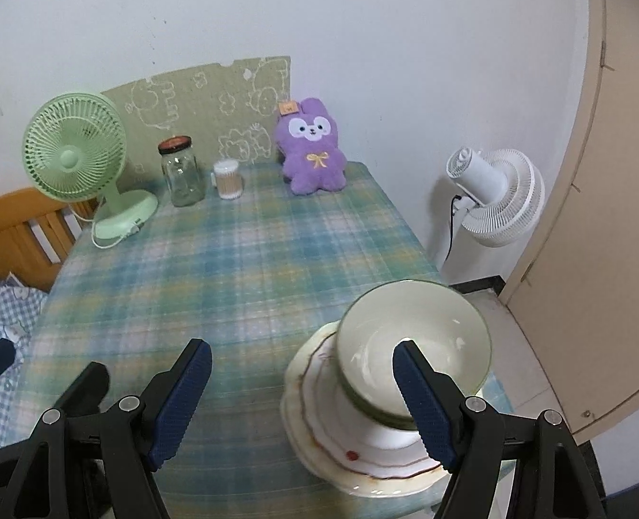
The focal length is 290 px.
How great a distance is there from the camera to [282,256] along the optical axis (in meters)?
0.47

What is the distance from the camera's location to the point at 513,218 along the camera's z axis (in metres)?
0.60

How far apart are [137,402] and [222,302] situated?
1.112ft

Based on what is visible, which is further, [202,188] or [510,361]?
[510,361]

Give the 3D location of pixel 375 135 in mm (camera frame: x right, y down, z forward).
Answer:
(149, -324, 708)

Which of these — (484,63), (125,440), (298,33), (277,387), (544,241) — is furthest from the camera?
(544,241)

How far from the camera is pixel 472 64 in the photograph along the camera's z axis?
23.49 inches

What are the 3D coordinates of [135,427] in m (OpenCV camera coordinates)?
(-0.051, 0.047, 0.060)

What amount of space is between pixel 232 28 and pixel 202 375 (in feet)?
2.15

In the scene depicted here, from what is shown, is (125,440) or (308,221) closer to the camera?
(125,440)

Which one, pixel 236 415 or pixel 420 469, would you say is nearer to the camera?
pixel 420 469

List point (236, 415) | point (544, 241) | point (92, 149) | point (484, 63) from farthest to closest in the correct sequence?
1. point (544, 241)
2. point (484, 63)
3. point (92, 149)
4. point (236, 415)

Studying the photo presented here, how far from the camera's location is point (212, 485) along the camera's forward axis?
0.22 m

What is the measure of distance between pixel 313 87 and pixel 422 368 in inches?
26.16

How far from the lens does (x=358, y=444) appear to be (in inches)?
8.89

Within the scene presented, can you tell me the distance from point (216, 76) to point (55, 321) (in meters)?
0.58

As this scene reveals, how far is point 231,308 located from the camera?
0.39 metres

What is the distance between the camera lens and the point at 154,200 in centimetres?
58.3

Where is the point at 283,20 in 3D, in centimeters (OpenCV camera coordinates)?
(-6.6, -51.2, 46.9)

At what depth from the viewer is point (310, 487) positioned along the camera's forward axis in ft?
0.74

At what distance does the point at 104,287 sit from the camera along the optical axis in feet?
1.33

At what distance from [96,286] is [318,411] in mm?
430

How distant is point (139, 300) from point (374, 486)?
15.92 inches
